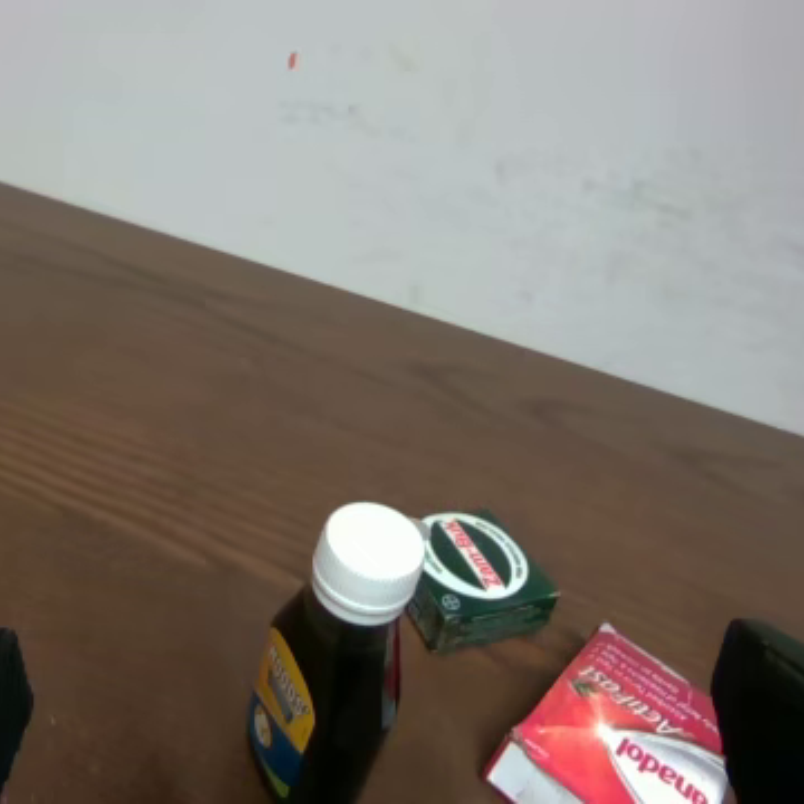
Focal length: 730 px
(1) by how far is the red-and-white box at (x=613, y=744) above or below the gripper axis in the wrist cam image
Solution: It's 5.8 in down.
(2) Up or down relative to the camera picture to get the arm pointing at the small dark bottle?
Solution: Down, toward the small dark bottle.
(3) Give me the fingertip distance to the green box at (x=485, y=599).
Solution: Around 9.1 in to the green box at (x=485, y=599).
(4) Left or right of the gripper: the red-and-white box at (x=613, y=744)?
Solution: My answer: right.
(5) How far to the left or right of where the gripper is pointing is the small dark bottle?
Solution: Approximately 0.3 in to the left.
(6) What is the remaining forward travel for the fingers to reach the small dark bottle?
Solution: About 3.2 in along the axis.
